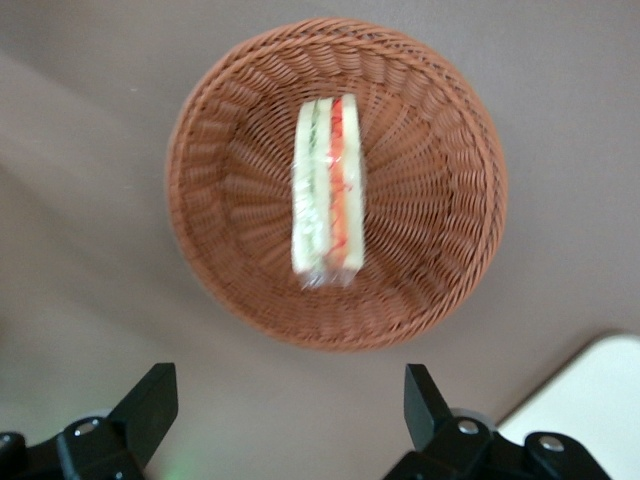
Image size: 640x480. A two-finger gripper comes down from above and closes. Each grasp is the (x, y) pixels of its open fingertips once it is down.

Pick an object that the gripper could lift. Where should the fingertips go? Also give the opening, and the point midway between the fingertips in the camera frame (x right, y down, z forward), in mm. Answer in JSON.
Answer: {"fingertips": [[283, 229], [375, 216]], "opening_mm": 69, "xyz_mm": [4, -16, 285]}

